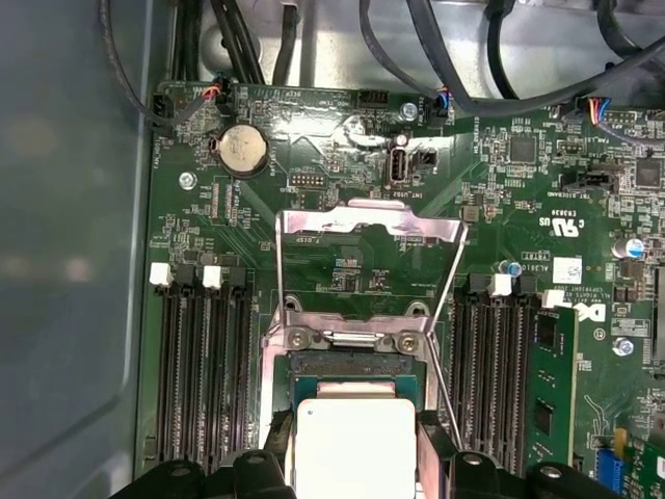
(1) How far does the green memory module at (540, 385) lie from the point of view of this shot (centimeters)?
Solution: 16.6 cm
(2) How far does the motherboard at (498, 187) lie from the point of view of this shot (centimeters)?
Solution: 18.2 cm
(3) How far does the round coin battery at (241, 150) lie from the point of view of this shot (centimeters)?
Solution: 17.3 cm
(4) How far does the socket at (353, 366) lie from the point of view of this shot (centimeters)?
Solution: 15.5 cm
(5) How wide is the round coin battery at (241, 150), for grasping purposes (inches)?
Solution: 0.8 in
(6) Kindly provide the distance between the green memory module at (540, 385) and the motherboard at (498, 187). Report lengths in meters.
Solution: 0.085 m
